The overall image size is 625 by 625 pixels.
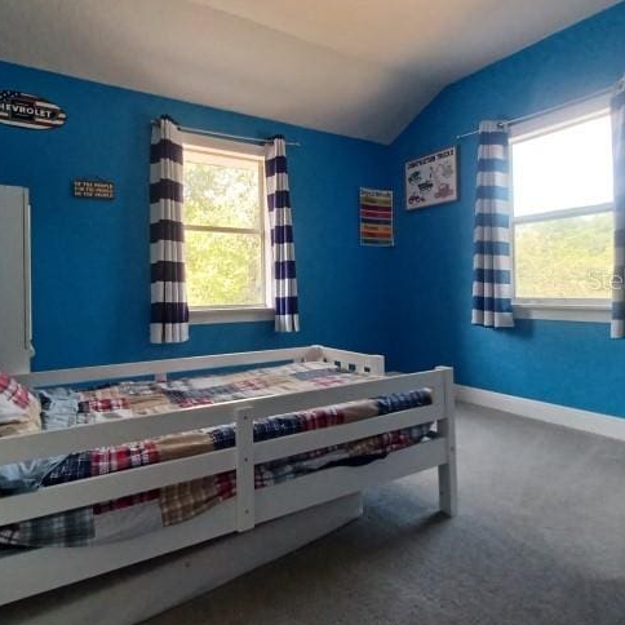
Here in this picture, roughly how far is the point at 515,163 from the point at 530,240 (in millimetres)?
585

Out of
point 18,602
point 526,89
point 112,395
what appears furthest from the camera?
point 526,89

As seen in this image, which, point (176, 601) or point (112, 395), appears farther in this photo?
point (112, 395)

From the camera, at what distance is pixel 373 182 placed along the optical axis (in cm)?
396

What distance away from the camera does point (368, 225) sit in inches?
154

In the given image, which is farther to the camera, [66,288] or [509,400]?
[509,400]

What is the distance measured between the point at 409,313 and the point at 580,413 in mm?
1521

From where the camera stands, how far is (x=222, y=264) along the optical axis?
3286 mm

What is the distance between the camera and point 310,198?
3590 millimetres

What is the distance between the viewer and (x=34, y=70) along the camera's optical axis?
2418 mm

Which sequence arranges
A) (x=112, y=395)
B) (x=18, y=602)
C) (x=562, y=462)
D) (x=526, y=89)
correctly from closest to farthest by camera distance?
(x=18, y=602), (x=112, y=395), (x=562, y=462), (x=526, y=89)

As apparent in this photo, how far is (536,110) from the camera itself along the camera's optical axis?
288cm

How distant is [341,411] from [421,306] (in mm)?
2489

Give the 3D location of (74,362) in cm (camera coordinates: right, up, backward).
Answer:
(-150, -30, -267)

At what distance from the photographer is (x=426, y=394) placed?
1.79 m

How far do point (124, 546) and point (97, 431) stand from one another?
0.32 meters

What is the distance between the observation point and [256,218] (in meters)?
3.41

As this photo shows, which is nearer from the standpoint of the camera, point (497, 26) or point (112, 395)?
point (112, 395)

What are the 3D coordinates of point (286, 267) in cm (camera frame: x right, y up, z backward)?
(-21, 35, -329)

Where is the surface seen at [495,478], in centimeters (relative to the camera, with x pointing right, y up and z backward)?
(88, -79, -219)

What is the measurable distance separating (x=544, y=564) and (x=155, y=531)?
4.19 ft

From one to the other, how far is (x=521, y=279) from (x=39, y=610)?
3.16 meters

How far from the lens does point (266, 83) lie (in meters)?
2.99
